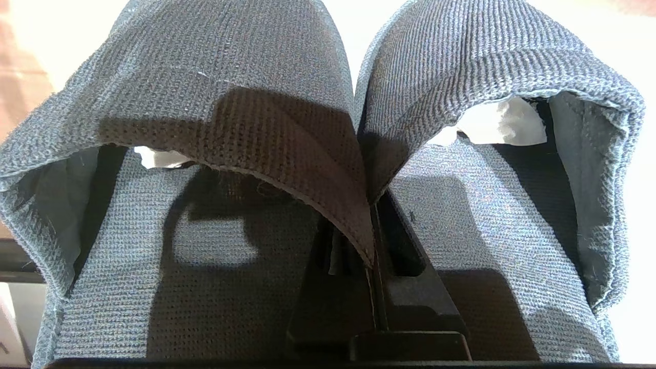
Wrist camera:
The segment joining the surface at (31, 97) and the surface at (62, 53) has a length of 8.3 cm.
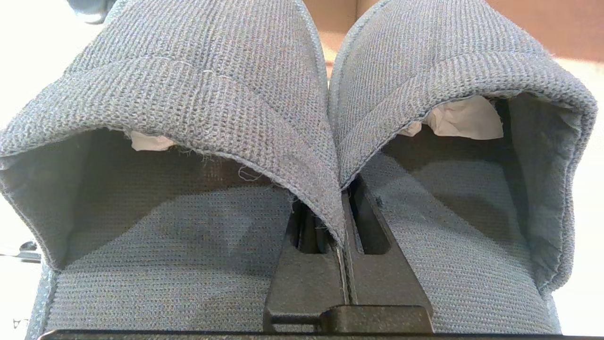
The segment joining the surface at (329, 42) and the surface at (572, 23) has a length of 66.6 cm.
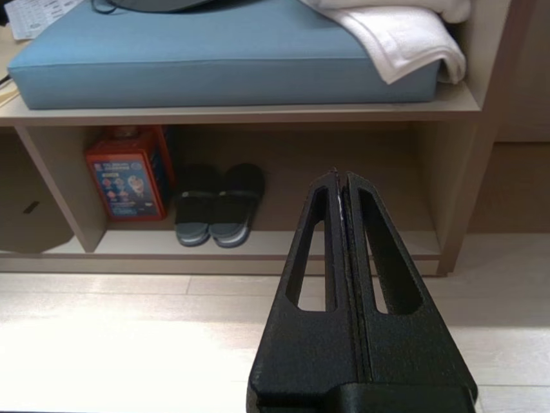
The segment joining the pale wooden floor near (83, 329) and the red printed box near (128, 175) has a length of 34.3 cm.
